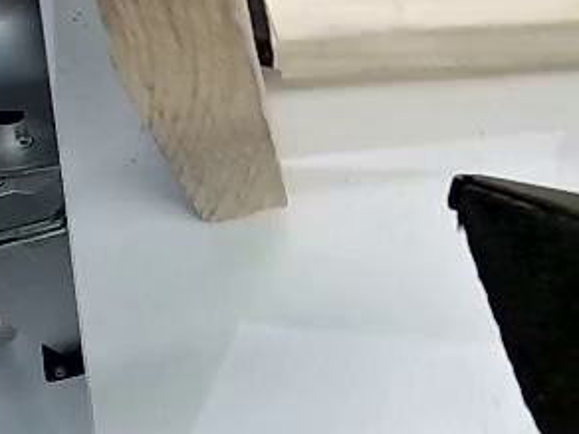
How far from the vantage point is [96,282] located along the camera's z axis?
0.168 m

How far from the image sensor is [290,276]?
0.169 meters

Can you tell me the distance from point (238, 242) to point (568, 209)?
0.104 metres

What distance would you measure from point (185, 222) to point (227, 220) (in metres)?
0.012

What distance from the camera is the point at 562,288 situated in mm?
80

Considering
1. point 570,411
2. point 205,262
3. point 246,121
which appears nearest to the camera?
point 570,411

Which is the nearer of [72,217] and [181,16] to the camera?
[181,16]

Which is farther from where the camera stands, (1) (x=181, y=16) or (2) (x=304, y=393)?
(2) (x=304, y=393)

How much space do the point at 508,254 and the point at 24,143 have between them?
25.4cm

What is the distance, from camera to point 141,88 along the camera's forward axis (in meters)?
0.114

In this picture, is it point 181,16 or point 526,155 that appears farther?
point 526,155

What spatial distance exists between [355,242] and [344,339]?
1.04 inches

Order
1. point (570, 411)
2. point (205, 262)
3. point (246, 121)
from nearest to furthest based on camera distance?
point (570, 411) < point (246, 121) < point (205, 262)

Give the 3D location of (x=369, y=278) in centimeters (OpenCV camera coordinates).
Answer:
(2.0, 1.6, 17.0)

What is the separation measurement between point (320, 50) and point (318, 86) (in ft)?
0.101

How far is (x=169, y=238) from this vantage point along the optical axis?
17.3 centimetres

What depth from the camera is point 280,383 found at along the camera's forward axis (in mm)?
160

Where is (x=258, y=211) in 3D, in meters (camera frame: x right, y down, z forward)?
(-0.009, -0.002, 0.174)

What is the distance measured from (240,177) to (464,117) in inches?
2.83

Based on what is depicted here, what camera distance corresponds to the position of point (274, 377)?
16.0 cm

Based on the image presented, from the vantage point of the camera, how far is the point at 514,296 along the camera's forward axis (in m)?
0.090

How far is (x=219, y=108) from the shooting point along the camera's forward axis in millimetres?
124

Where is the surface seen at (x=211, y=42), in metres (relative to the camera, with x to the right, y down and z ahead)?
(-0.014, -0.032, 0.106)
